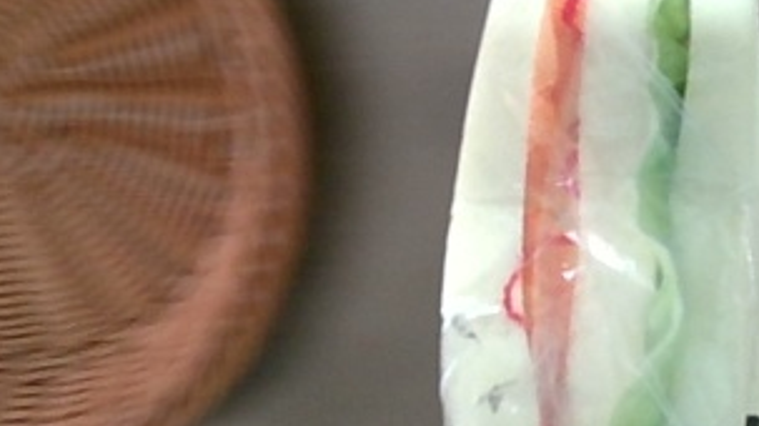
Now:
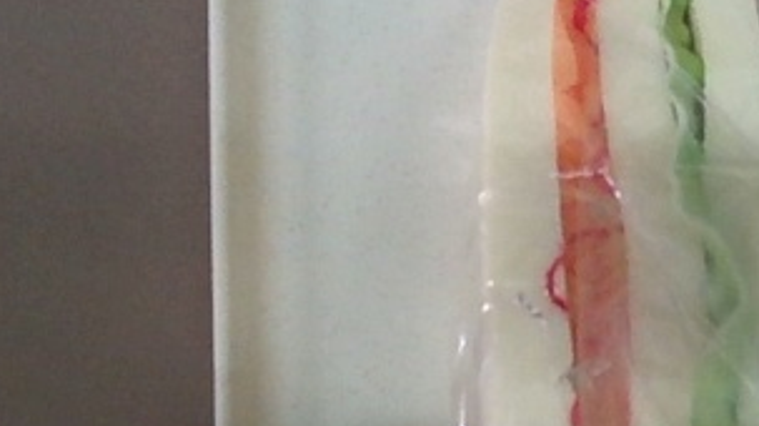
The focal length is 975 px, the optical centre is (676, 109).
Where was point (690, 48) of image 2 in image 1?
moved
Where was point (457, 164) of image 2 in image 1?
out of view
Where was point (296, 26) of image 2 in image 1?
out of view
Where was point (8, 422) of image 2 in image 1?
hidden
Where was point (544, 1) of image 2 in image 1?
moved
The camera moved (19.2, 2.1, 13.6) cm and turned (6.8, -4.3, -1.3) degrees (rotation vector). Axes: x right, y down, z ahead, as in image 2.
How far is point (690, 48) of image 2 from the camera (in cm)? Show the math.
Same point in image 1: it moved, so can't triangulate
Depth ≈ 16.6 cm
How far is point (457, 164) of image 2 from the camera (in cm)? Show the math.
Same point in image 1: out of view, so can't triangulate
Depth ≈ 21.1 cm
